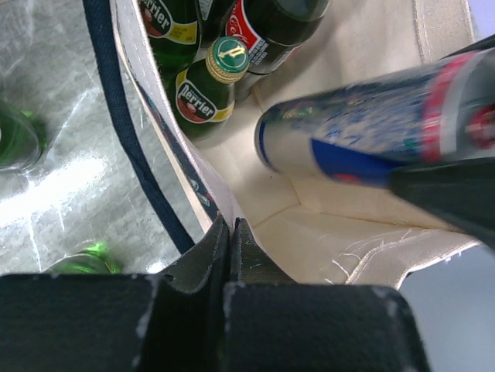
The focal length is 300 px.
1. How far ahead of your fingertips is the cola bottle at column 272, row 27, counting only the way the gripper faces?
Roughly 14.0 centimetres.
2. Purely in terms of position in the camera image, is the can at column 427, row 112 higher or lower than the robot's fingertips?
In the camera image, the can at column 427, row 112 appears higher than the robot's fingertips.
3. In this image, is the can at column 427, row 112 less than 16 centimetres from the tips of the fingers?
Yes.
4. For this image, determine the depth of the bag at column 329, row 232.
Depth: 27.1 centimetres.
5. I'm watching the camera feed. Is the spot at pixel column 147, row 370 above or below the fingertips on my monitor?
In the photo, the spot at pixel column 147, row 370 is below the fingertips.
